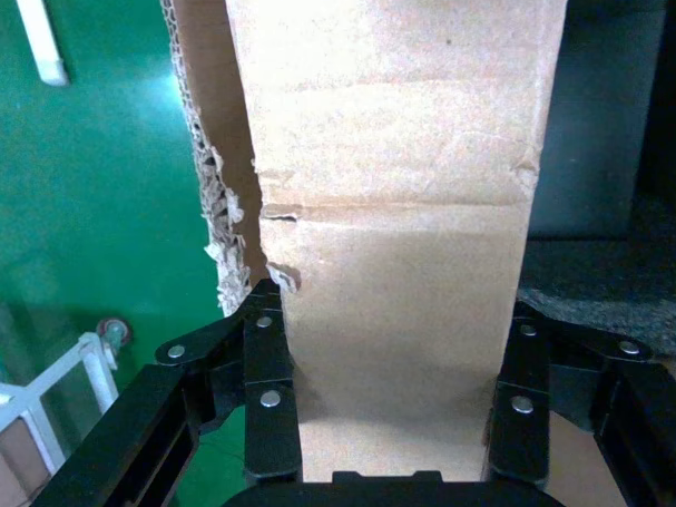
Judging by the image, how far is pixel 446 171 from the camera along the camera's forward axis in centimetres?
9.1

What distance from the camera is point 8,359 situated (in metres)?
1.918

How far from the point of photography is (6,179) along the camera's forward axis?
4.712ft

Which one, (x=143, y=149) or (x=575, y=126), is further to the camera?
(x=143, y=149)

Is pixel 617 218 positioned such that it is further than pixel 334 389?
Yes

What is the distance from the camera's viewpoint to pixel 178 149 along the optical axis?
4.052 ft

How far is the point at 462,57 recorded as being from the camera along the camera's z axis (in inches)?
3.20

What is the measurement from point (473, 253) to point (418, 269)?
11 mm

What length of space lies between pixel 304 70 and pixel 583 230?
37.2 centimetres

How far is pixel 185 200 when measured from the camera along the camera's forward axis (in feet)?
4.287

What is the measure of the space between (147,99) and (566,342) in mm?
1258

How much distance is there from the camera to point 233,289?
0.731ft

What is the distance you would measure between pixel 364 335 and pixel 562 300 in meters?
0.267

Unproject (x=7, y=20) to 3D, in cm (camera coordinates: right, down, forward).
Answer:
(-82.9, -58.3, 117.6)

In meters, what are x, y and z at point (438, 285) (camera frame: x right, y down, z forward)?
(0.021, 0.007, 0.102)

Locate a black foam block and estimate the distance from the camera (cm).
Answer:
(628,283), 33.8 cm

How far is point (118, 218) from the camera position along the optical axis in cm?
139.9

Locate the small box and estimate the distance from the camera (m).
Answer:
[394, 148], 0.090 m

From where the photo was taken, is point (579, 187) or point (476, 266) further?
point (579, 187)
